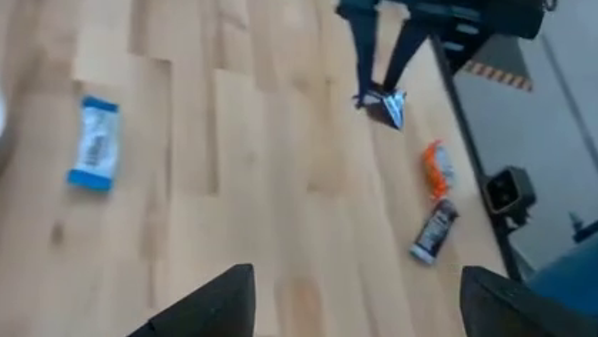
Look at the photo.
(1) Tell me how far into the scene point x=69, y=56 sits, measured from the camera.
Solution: Roughly 44.6 centimeters.
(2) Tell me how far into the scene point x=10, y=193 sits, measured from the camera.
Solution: Roughly 36.1 centimeters.
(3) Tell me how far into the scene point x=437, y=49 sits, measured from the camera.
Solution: Roughly 68.2 centimeters.
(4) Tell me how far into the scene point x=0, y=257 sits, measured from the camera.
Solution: Roughly 33.4 centimeters.
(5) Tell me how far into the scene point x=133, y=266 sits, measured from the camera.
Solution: Roughly 36.4 centimeters.
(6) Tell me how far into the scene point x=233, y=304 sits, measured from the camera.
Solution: Roughly 8.4 centimeters.
